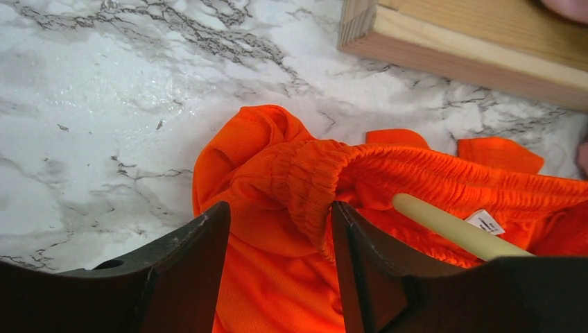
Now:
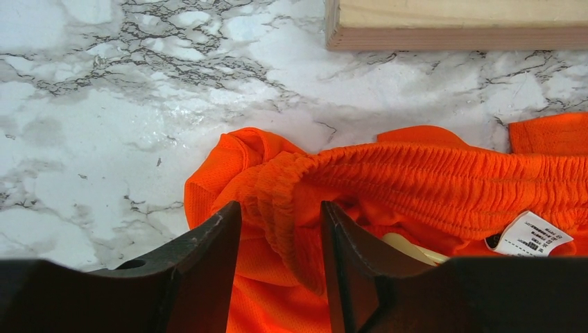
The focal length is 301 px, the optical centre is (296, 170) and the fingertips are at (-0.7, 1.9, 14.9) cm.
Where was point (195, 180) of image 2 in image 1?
[217, 147]
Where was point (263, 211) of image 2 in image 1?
[295, 186]
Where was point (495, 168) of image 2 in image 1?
[474, 175]
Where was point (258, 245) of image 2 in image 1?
[270, 217]
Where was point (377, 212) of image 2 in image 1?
[372, 198]
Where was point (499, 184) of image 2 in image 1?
[472, 188]
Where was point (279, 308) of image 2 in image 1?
[279, 277]
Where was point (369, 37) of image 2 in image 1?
[384, 46]
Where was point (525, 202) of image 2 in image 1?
[482, 203]
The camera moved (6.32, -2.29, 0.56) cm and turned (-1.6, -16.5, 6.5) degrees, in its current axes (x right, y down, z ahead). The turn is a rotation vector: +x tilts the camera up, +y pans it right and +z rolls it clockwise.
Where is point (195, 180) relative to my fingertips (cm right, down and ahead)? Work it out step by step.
Same point in image 1: (217, 147)
Lens distortion: small
Without the rotation = (217, 147) rotated by (1.6, 16.5, -6.5) degrees = (303, 143)
Parallax in x = 303 - 195 = 108 px
Pixels from centre = 303 - 296 = 7 px
Depth = (focal length × move right - pixels from centre × move ahead) / parallax = (301 × 6.32 - 7 × 0.56) / 108 = (1902.32 - 3.92) / 108 = 1898.4 / 108 = 17.6 cm
Right of the camera = (x - centre x) × depth / focal length = (195 - 296) × 17.6 / 301 = -5.9 cm
Down from the camera = (y - centre y) × depth / focal length = (180 - 170) × 17.6 / 301 = 0.6 cm
From the fingertips = (right, down, depth) - fingertips = (-5.9, 0.6, 17.6) - (-0.7, 1.9, 14.9) = (-5.2, -1.3, 2.7) cm
Is that point where the fingertips would close? no
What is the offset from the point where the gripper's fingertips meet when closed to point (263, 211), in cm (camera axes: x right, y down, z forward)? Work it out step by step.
Same point in image 1: (295, 186)
Lens distortion: small
Without the rotation = (295, 186) rotated by (1.6, 16.5, -6.5) degrees = (385, 173)
Parallax in x = 385 - 263 = 122 px
Pixels from centre = 385 - 296 = 89 px
Depth = (focal length × move right - pixels from centre × move ahead) / parallax = (301 × 6.32 - 89 × 0.56) / 122 = (1902.32 - 49.84) / 122 = 1852.48 / 122 = 15.2 cm
Right of the camera = (x - centre x) × depth / focal length = (263 - 296) × 15.2 / 301 = -1.7 cm
Down from the camera = (y - centre y) × depth / focal length = (211 - 170) × 15.2 / 301 = 2.1 cm
From the fingertips = (right, down, depth) - fingertips = (-1.7, 2.1, 15.2) - (-0.7, 1.9, 14.9) = (-1.0, 0.2, 0.3) cm
Is that point where the fingertips would close? yes
